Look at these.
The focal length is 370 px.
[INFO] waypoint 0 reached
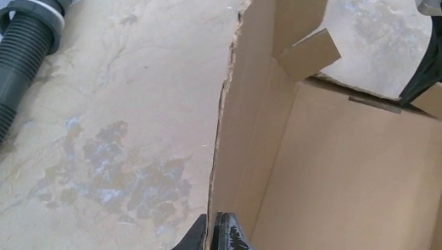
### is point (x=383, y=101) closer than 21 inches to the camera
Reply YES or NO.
YES.

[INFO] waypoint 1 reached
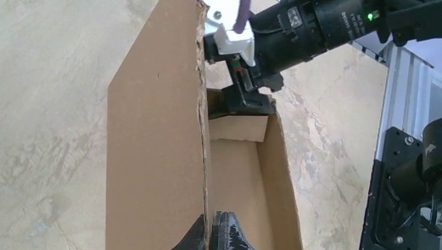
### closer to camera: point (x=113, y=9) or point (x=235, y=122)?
Point (x=235, y=122).

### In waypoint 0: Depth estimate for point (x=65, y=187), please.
16.0 inches.

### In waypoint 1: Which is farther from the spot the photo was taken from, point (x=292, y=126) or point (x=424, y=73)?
Point (x=424, y=73).

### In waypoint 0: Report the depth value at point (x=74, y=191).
15.9 inches.

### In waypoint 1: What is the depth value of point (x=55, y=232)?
14.1 inches.

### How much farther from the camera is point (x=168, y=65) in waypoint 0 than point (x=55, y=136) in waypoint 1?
2.8 inches.

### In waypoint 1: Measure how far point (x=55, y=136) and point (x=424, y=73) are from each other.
24.9 inches.

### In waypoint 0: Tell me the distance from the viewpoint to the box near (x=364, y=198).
15.3 inches.

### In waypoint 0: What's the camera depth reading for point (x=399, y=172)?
15.6 inches.

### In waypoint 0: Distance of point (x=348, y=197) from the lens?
15.4 inches.

